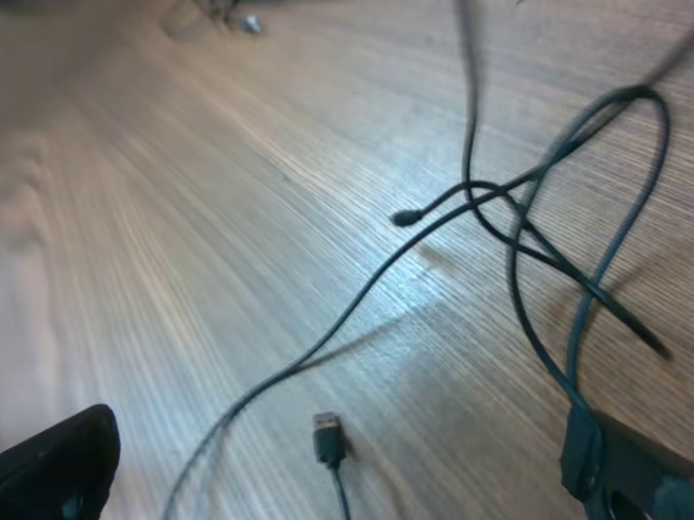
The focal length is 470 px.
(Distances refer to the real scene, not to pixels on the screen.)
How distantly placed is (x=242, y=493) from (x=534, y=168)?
0.25 m

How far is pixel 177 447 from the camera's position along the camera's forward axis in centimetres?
30.0

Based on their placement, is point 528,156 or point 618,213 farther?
point 528,156

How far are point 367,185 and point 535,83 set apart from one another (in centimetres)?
12.7

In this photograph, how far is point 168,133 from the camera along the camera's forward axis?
1.593 ft

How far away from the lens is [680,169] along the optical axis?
9.21 inches

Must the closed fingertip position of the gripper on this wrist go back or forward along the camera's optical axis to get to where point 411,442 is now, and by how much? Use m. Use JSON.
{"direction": "forward", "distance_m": 0.140}

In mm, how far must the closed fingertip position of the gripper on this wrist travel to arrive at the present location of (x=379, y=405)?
163

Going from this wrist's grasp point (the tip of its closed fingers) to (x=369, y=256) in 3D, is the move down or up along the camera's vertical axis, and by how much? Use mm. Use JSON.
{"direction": "up", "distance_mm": 37}

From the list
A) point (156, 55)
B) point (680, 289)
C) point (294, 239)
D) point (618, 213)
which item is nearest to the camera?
point (680, 289)

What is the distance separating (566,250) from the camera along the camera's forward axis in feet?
0.79

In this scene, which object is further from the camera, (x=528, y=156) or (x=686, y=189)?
(x=528, y=156)

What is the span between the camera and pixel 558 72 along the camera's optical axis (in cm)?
29.5

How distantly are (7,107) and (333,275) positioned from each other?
2.318 feet

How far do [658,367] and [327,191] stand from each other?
0.23 m

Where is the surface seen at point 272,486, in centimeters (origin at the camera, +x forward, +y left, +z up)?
(25.8, 4.1, -12.5)

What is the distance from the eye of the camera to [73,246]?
0.47m

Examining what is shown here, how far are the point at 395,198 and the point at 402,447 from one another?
15.4 cm

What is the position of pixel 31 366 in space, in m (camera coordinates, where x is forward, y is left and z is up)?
(0.412, 0.279, -0.094)

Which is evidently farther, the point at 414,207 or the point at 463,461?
the point at 414,207

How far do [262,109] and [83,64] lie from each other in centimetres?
45.1

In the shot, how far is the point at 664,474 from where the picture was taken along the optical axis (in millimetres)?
68

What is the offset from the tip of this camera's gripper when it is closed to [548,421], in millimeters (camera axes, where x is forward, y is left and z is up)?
(116, -91, -38)

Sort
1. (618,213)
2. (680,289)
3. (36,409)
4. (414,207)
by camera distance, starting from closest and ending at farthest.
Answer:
(680,289), (618,213), (414,207), (36,409)

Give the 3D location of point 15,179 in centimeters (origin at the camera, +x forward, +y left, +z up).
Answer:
(62.0, 44.2, 10.7)

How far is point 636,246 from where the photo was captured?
0.23 metres

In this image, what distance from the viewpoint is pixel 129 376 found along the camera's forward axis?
0.35 metres
